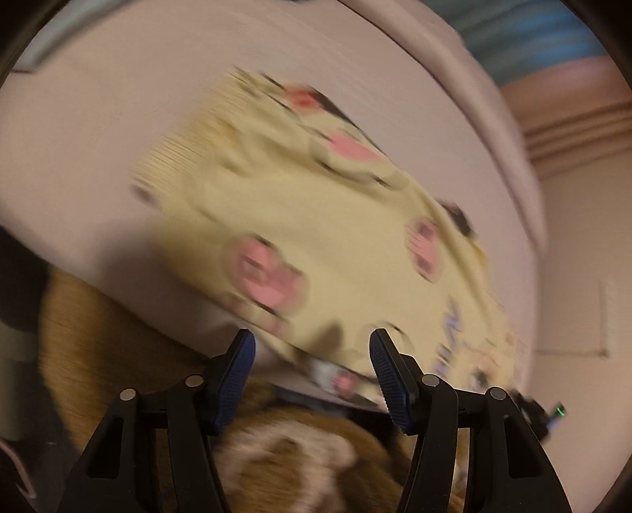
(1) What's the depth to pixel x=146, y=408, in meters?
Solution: Around 0.059 meters.
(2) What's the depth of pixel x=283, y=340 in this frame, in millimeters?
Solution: Around 148 millimeters.
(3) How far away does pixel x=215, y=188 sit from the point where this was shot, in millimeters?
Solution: Around 135 millimeters.
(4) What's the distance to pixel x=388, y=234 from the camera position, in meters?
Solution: Around 0.207 meters.
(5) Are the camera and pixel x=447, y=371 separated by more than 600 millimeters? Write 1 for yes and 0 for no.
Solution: 0
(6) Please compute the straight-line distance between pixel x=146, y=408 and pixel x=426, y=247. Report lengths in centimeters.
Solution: Around 25.9 centimeters.
